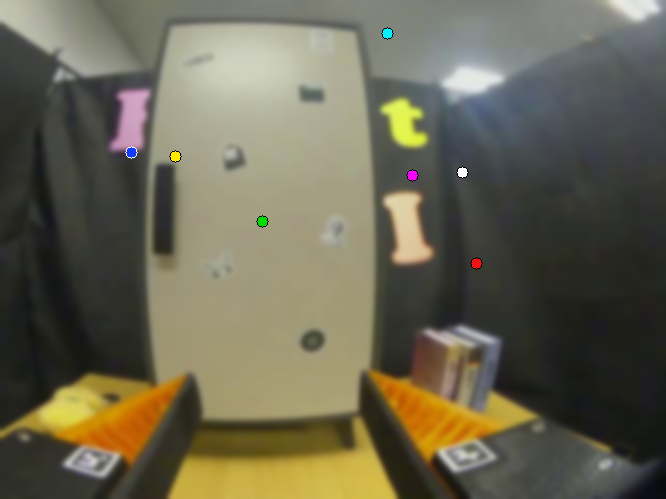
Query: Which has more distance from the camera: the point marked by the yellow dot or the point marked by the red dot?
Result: I'd go with the point marked by the red dot.
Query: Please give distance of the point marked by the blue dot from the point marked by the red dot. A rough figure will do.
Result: Straight line: 1391 millimeters.
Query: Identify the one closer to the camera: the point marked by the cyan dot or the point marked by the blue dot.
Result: The point marked by the blue dot is nearer the lens.
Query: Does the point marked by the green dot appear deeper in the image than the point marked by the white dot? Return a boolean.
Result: False
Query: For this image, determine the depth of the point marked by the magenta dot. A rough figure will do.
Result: Looks like 1306 millimeters.
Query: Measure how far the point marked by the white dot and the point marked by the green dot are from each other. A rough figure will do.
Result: The distance is about 1076 millimeters.
